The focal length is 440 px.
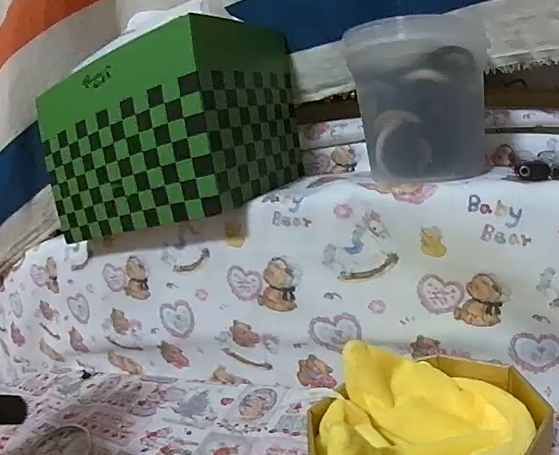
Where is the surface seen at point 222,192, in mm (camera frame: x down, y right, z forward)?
(-23, -35, 273)

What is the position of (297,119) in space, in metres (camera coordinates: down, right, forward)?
(-0.099, 0.013, 0.397)

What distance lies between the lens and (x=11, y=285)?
0.45m

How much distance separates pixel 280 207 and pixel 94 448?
21.8 cm

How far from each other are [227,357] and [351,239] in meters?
0.14

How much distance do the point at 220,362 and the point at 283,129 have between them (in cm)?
19.0

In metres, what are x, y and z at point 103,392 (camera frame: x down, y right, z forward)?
(0.138, -0.169, 0.365)

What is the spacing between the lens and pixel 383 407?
0.727ft

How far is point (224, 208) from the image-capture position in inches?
10.78

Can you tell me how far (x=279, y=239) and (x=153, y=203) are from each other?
91 millimetres

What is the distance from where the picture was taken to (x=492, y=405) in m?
0.20

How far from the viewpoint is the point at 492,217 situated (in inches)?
8.56

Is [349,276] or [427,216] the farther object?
[349,276]

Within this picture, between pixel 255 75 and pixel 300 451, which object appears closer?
pixel 300 451

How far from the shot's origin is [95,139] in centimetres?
30.2

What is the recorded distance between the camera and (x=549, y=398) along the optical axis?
0.23m

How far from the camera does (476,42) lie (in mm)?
234

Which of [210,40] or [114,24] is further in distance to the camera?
[114,24]

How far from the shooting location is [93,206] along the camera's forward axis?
1.057 feet

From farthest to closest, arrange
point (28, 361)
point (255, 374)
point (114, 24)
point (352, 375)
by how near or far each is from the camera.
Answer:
point (28, 361), point (114, 24), point (255, 374), point (352, 375)

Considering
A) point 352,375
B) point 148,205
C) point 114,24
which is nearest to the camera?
point 352,375

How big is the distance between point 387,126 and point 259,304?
14.4 centimetres

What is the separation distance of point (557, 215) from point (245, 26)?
0.801 ft
